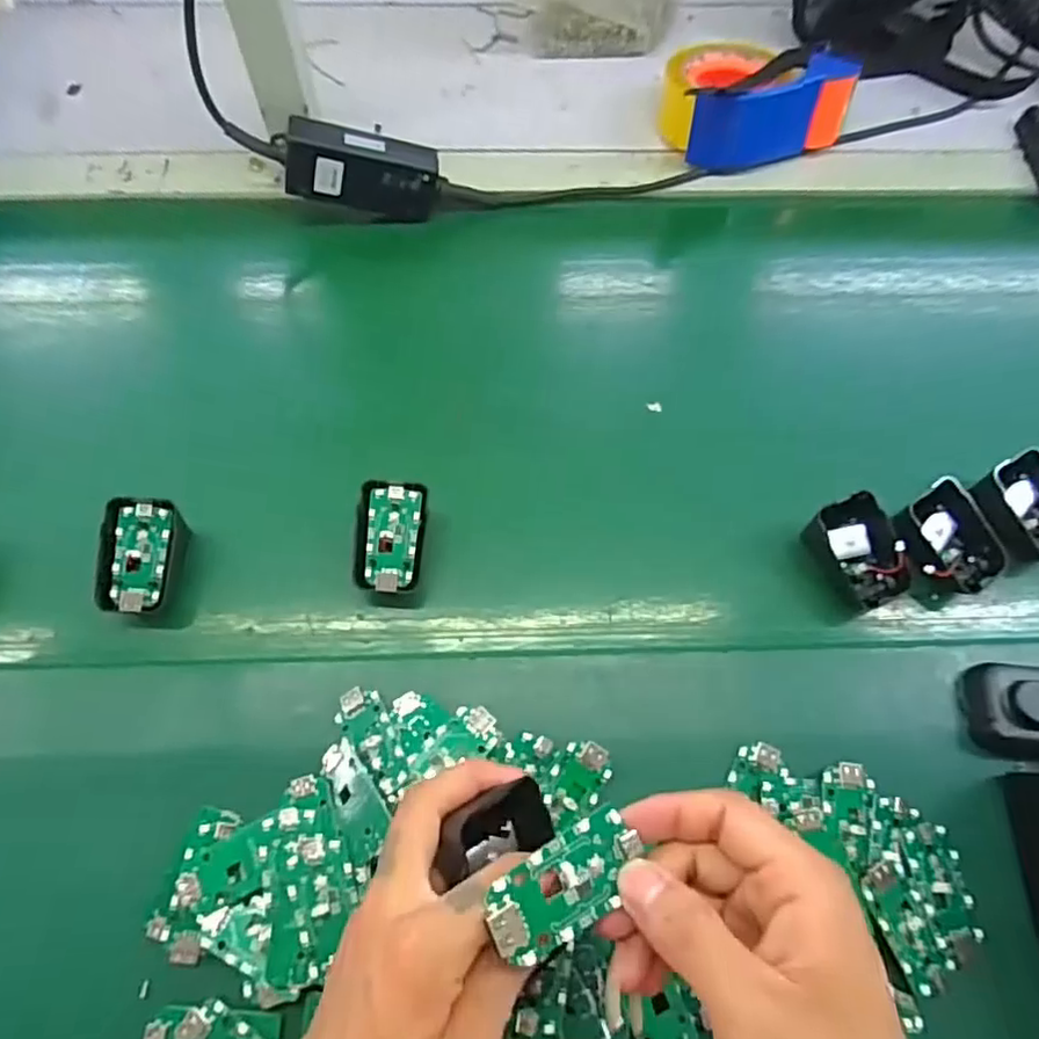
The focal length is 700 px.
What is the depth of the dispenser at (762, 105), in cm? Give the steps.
Endpoints: (661, 122), (851, 102)
True size: about 16.6 cm
Size in the image = sqrt((851 - 661)^2 + (122 - 102)^2) = 191 px
Depth = focal length * true size / size in the image = 700 * 16.6 / 191 = 60.8 cm
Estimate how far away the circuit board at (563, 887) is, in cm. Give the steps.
Endpoints: (493, 943), (637, 834)
True size: about 6.4 cm
Size in the image = sqrt((637 - 493)^2 + (943 - 834)^2) = 181 px
Depth = focal length * true size / size in the image = 700 * 6.4 / 181 = 24.8 cm
